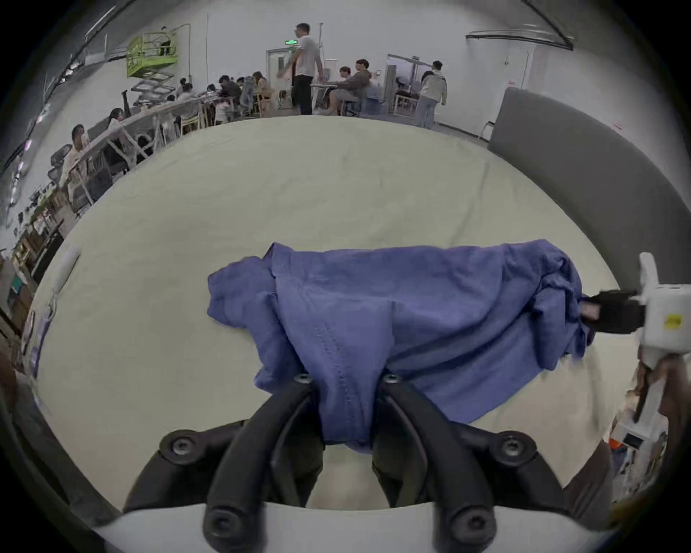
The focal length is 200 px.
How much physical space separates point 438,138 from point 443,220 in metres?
0.803

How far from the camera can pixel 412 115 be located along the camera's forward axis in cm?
502.2

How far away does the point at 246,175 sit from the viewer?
328 millimetres

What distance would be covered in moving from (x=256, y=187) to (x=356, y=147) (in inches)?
11.92

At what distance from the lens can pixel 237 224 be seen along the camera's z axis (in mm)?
242

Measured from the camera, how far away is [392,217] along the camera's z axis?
269mm

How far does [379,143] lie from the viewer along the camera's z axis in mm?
518

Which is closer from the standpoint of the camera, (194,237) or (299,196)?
(194,237)

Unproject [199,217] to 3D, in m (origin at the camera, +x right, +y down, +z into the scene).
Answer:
(-0.220, -0.090, 0.249)

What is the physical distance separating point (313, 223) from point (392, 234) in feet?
0.325

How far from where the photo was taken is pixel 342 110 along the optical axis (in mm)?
3004

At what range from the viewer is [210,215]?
0.252 meters

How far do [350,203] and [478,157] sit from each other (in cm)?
78.2

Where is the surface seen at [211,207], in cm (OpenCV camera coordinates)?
(-21.1, -10.9, 26.4)

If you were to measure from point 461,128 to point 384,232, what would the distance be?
8.147 meters

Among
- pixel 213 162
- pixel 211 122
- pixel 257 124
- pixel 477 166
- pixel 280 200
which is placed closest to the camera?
pixel 280 200

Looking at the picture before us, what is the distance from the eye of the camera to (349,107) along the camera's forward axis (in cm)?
318.3

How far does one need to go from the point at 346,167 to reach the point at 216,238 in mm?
274

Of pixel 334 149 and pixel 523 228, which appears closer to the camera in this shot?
pixel 523 228

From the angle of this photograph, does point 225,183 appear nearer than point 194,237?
No

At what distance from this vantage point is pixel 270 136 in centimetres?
51.8

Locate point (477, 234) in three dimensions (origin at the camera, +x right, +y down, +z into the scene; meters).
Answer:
(0.203, -0.066, 0.270)

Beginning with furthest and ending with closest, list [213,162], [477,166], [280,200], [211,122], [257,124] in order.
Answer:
[211,122], [257,124], [477,166], [213,162], [280,200]
